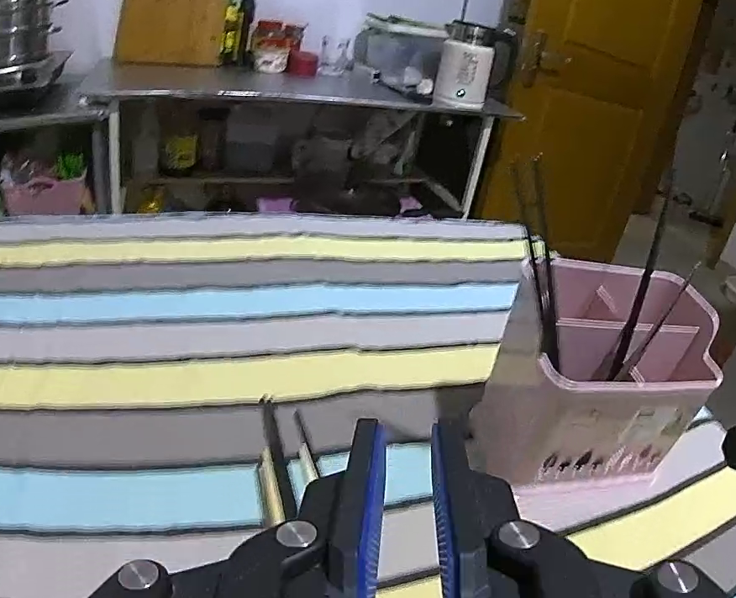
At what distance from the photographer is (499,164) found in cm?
160.1

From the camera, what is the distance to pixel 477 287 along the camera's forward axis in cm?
57.0

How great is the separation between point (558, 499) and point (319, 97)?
3.537ft

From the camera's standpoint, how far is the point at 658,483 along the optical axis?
1.163ft

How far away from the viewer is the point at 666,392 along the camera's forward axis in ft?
0.944

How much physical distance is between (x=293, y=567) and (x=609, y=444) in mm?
306

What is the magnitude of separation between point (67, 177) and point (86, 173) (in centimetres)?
5.0

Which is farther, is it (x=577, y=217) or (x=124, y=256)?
(x=577, y=217)

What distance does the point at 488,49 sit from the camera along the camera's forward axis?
1249 millimetres

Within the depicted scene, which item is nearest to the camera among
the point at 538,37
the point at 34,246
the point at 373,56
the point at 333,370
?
the point at 333,370

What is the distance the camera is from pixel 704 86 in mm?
2885

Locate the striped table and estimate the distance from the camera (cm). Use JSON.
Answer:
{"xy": [84, 316], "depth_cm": 41.8}

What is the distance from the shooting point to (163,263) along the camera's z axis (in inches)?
20.03

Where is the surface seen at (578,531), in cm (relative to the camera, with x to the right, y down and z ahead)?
(14.3, 16.3, 31.2)

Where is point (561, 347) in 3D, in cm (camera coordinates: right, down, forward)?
(12.4, 3.2, 31.6)

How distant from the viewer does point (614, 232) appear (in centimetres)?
205.8

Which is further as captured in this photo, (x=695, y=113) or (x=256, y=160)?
(x=695, y=113)

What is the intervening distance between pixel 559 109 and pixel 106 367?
160.8 cm
